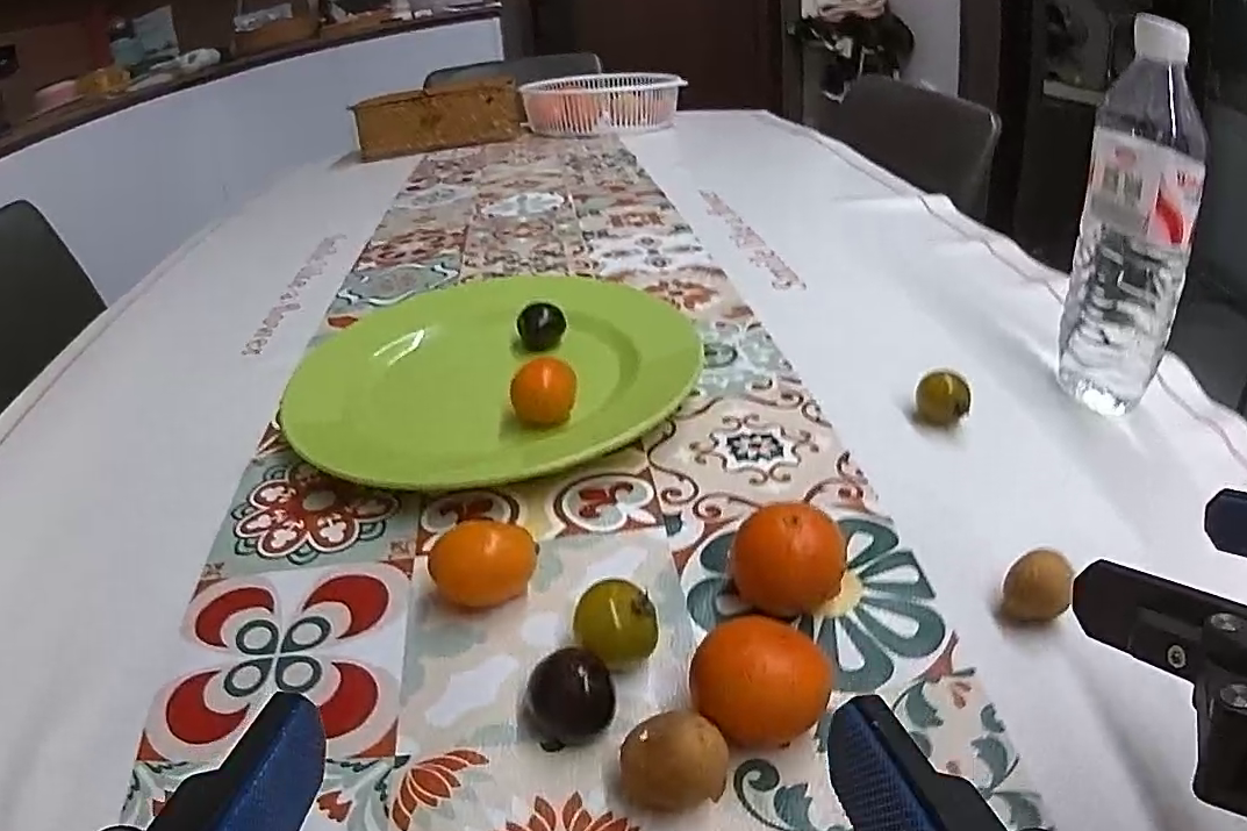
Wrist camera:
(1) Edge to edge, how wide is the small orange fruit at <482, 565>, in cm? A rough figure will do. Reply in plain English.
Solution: Something like 4 cm.
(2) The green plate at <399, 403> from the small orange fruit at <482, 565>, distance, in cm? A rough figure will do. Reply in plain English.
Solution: 16 cm
